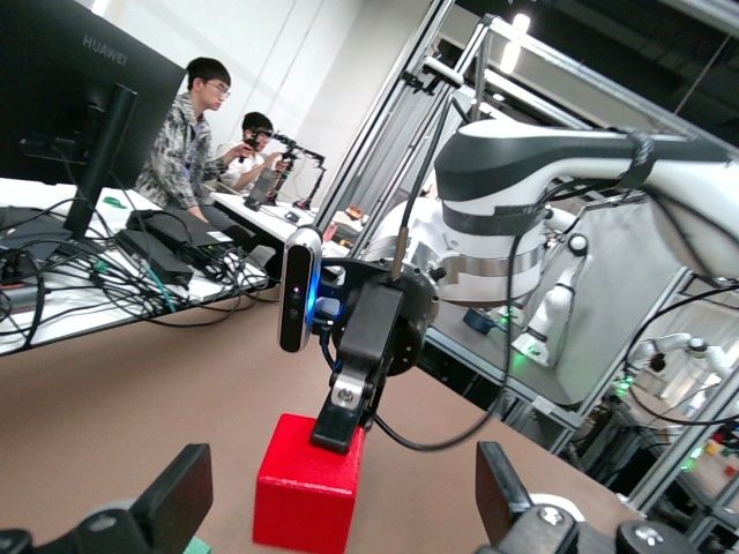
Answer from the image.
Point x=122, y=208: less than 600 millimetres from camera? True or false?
False

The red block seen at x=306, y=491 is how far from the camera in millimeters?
Roughly 281 millimetres

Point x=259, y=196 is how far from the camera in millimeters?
Roughly 2433 millimetres

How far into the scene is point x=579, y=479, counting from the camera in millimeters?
Roughly 1235 millimetres

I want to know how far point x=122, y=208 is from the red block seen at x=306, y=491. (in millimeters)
Roughly 1254 millimetres

